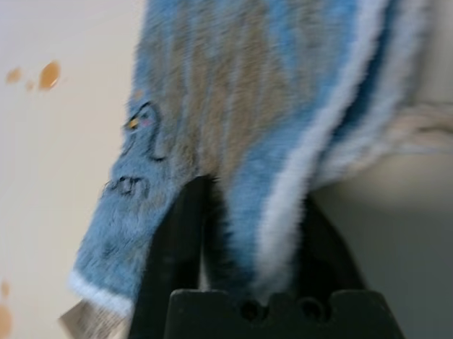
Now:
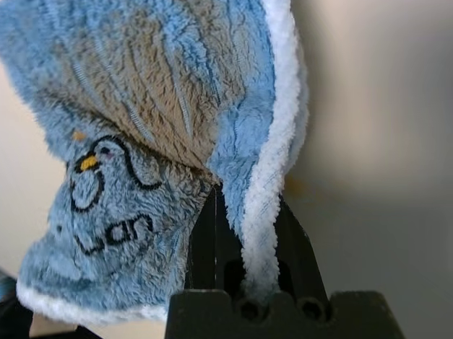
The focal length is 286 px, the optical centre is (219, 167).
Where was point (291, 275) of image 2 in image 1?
on the gripper
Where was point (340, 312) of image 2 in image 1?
on the gripper
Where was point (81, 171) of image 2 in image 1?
moved
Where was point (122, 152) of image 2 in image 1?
moved
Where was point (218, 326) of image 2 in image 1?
on the gripper
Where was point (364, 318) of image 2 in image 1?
on the gripper
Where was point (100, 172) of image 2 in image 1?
moved
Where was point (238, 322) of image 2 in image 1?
on the gripper
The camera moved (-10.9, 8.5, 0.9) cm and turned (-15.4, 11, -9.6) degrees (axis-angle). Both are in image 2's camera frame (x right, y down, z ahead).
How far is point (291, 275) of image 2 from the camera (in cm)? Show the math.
Match in image 1: it moves with the camera, so can't triangulate
Depth ≈ 7.8 cm
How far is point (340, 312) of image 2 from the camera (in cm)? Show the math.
Match in image 1: it moves with the camera, so can't triangulate
Depth ≈ 6.2 cm
